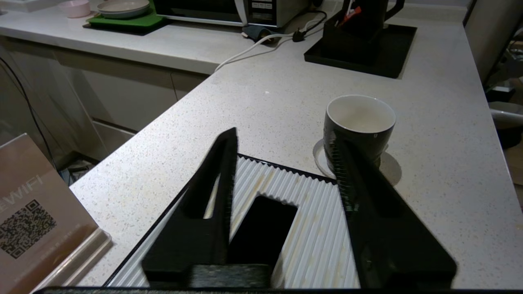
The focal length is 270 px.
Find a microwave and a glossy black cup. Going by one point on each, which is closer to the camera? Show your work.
Microwave: at (229, 12), depth ≈ 85.6 cm
Glossy black cup: at (360, 115), depth ≈ 39.5 cm
Comparison: 39.5 < 85.6
Answer: glossy black cup
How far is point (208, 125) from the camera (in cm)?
50.7
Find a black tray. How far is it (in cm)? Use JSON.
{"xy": [396, 36], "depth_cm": 81.3}
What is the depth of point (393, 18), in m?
0.945
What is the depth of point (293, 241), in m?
0.161
